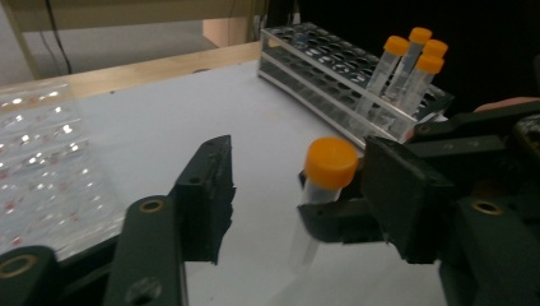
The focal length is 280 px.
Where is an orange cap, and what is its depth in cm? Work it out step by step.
Pixel: (333, 156)
Edges: (325, 188), (337, 138)
Apparent span = √((337 - 325)² + (188 - 138)²) = 51 px
Real span ≈ 2.2 cm
Depth = focal length × real span / apparent span = 280 × 2.2 / 51 = 12.1 cm
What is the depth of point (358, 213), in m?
0.114
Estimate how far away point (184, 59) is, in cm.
48.1
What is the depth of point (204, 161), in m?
0.084
